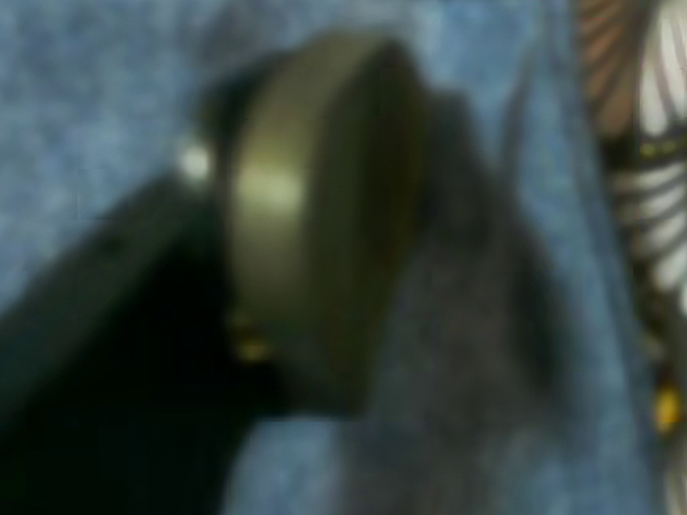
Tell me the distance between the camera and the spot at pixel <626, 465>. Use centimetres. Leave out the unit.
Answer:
11.5
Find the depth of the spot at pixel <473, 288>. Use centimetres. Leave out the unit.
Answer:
11.2
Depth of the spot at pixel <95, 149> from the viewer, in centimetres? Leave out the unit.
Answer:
11.2
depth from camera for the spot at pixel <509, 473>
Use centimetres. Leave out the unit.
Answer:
11.9
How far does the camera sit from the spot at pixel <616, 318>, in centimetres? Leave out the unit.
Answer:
11.3
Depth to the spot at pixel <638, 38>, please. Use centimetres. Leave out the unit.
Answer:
11.5
